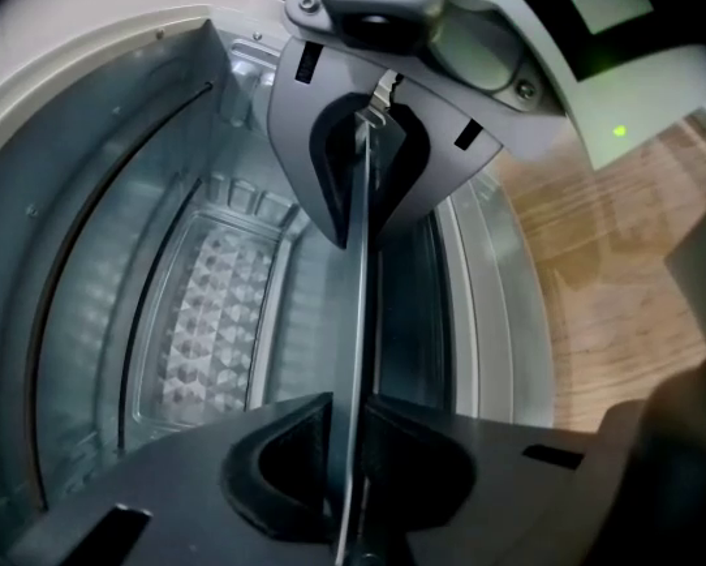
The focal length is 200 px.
depth check: pixel <232, 284> vs pixel <470, 226>, which is farther
Answer:
Pixel <232, 284>
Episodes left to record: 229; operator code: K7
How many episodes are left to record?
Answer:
There are 229 episodes left to record.
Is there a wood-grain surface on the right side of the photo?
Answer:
Yes, there is a light brown wood-grain surface on the right.
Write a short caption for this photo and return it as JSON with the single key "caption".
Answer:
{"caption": "Gripper jaws holding a thin flat object by a shiny metallic compartment"}
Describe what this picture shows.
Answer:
A gripper with grey and black jaws holds a thin, flat object edge-on in front of a shiny, box-like space that looks like the inside of an oven.
